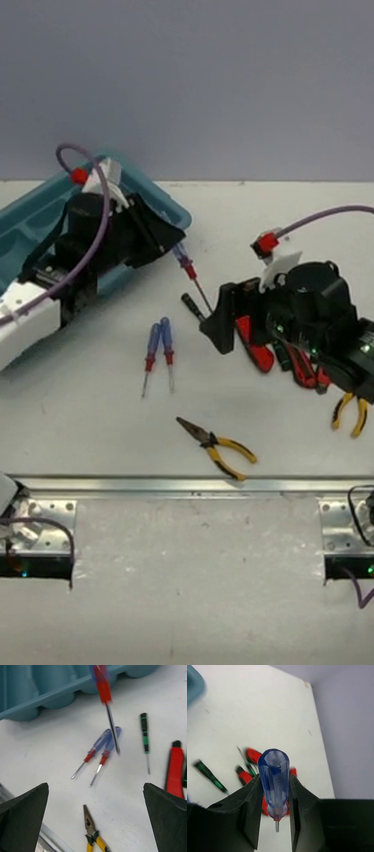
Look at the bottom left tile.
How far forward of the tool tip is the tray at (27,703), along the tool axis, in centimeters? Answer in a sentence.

Looking down the gripper's axis, the fingertips are behind the tray at (27,703) by 29.4 centimeters.

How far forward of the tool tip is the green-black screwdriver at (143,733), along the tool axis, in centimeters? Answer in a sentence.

Looking down the gripper's axis, the fingertips are behind the green-black screwdriver at (143,733) by 21.4 centimeters.

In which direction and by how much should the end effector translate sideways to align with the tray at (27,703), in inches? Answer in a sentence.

The lateral shift required before the jaws line up with the tray at (27,703) is 6.7 inches to the left.

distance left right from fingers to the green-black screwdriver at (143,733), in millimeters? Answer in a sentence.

The sideways correction needed to align the end effector with the green-black screwdriver at (143,733) is 113 millimeters to the right.

